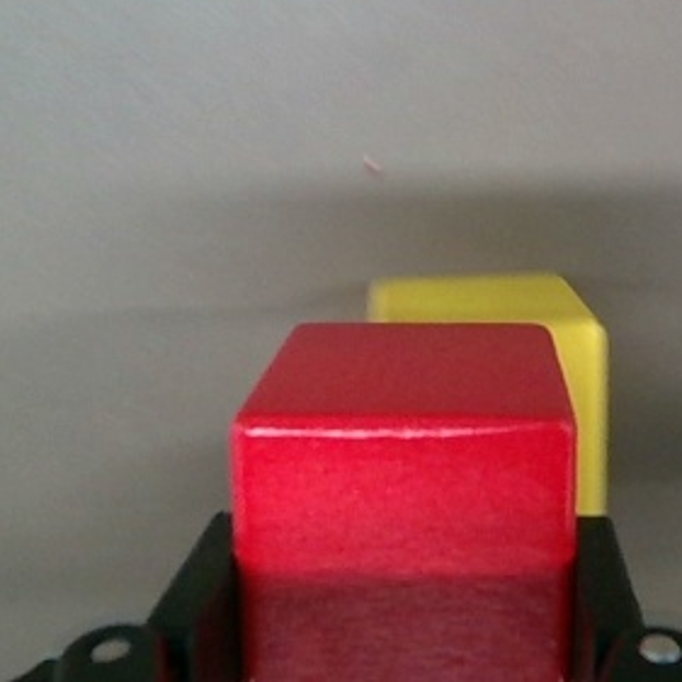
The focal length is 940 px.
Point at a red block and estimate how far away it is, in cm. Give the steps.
Position in the image: (404, 515)
Opposite edges: (231, 521), (576, 521)
Span in the image = 576 - 231 = 345 px
Physical span ~ 5.0 cm
Depth = focal length * physical span / span in the image = 940 * 5.0 / 345 = 13.6 cm
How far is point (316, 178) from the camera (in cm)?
23.2
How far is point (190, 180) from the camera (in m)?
0.230
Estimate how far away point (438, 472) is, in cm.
13.6
